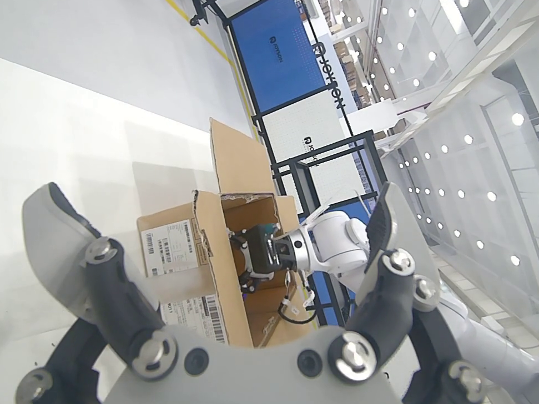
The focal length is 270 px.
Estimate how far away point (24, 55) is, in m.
1.011
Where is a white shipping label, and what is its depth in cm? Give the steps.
Pixel: (170, 248)
Edge pixels: (165, 225), (173, 271)
Span in the image = √((173 − 165)² + (271 − 225)²) = 47 px
Physical span ≈ 7.1 cm
Depth = focal length × physical span / span in the image = 270 × 7.1 / 47 = 40.8 cm
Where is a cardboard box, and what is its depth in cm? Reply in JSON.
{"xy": [192, 262], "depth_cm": 38.9}
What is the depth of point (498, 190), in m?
4.915
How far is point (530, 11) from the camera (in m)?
2.840
